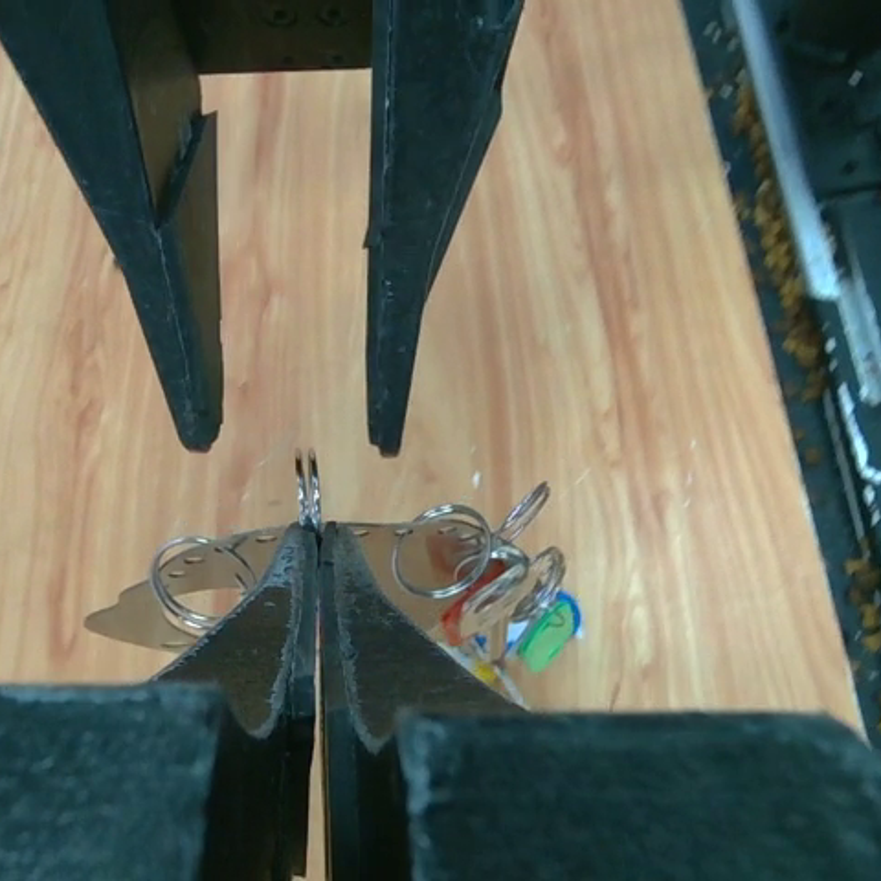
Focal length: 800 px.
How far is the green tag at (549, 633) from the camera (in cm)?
34.4
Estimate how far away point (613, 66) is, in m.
0.445
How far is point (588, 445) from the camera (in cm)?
36.8
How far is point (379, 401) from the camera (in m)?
0.138
